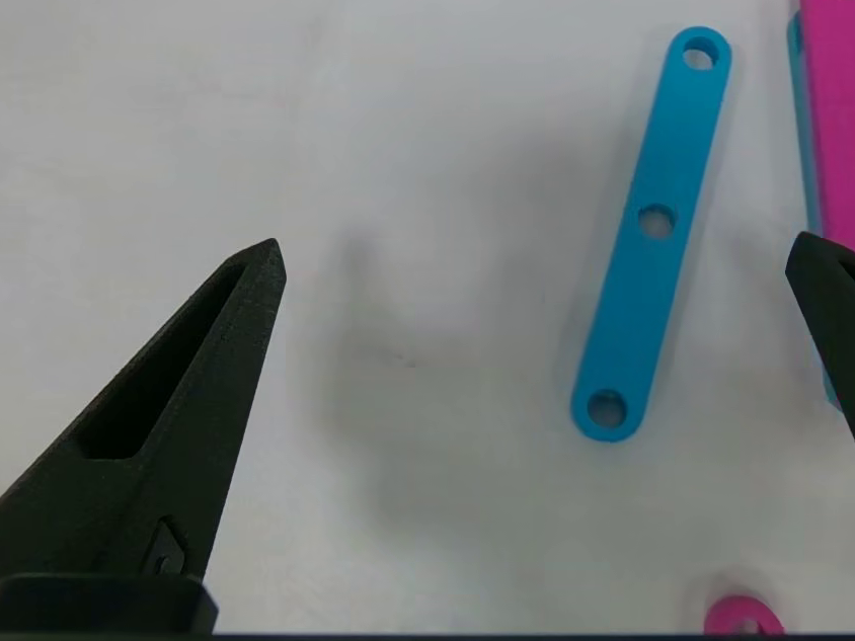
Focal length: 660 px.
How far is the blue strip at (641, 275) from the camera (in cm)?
17.8
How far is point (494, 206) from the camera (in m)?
0.182
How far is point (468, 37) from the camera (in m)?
0.193
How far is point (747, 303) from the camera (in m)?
0.175
